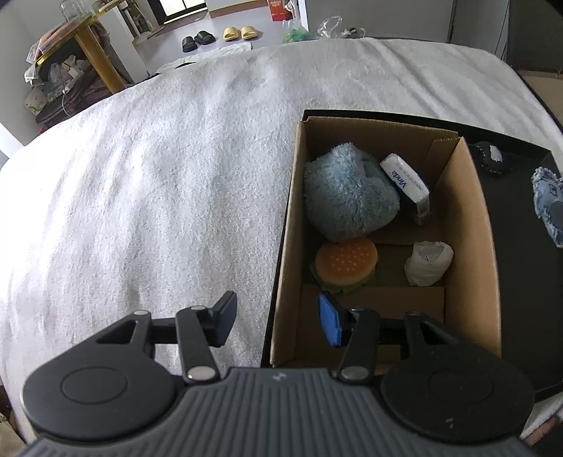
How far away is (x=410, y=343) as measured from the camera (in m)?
0.070

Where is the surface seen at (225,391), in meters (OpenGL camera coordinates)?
(-0.013, -0.037, -0.052)

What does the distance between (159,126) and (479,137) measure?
0.516 metres

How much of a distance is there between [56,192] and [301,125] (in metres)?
0.535

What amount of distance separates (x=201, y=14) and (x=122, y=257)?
9.413ft

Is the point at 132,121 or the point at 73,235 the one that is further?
the point at 132,121

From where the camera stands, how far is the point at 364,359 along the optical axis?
6.4cm

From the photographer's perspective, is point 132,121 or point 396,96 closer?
point 396,96

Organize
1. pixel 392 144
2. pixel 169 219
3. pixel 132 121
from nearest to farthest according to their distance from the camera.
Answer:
pixel 392 144 → pixel 169 219 → pixel 132 121

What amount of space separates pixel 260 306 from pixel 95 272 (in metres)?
0.242

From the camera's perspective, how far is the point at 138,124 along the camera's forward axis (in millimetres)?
433

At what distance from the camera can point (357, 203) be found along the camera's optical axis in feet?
0.565

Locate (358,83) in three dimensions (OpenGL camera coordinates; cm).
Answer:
(13.2, 25.0, -37.0)

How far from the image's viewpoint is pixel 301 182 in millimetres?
189

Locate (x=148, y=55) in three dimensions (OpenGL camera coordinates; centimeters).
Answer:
(-115.4, 156.5, -167.9)

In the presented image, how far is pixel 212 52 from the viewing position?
4.413 feet

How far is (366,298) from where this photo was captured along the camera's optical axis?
0.689 feet

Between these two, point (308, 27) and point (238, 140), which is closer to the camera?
point (238, 140)

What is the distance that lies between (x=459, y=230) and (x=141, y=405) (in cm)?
23.5

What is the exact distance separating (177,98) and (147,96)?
103 millimetres

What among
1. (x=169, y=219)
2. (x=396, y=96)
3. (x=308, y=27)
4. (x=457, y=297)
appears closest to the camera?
(x=457, y=297)

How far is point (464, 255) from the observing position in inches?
6.71

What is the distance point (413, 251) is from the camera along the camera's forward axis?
7.63 inches
